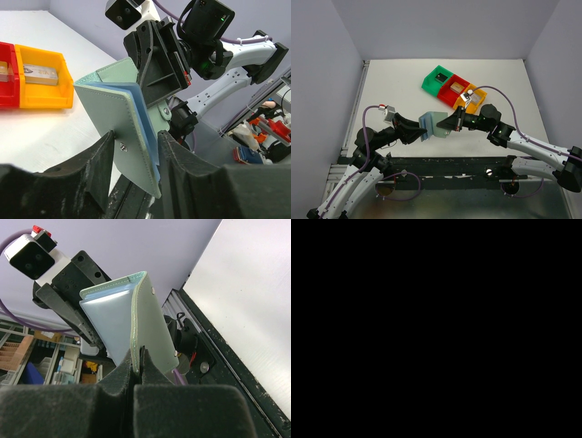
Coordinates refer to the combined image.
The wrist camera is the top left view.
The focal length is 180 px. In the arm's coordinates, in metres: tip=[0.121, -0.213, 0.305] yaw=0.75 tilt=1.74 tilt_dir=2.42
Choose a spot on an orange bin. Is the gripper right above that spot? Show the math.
Orange bin: at (59, 98)
Where the gripper would land: (139, 134)
Error right in the picture ≈ -0.121 m
Error up in the picture ≈ 0.274 m
Picture right, in the arm's axes = (cos(yaw), sin(yaw)) = (cos(0.75), sin(0.75)) = (0.732, 0.682)
Picture up, in the arm's axes = (-sin(yaw), cos(yaw)) = (-0.682, 0.732)
Move = error right * picture right + error up * picture up = -0.121 * (0.732, 0.682) + 0.274 * (-0.682, 0.732) = (-0.275, 0.118) m
Target = tip + move = (0.121, -0.213) + (-0.275, 0.118) = (-0.154, -0.095) m
Length of the move = sqrt((-0.275)^2 + 0.118^2) = 0.299 m
Lined up (within 0.02 m)? 0.299 >= 0.02, so no
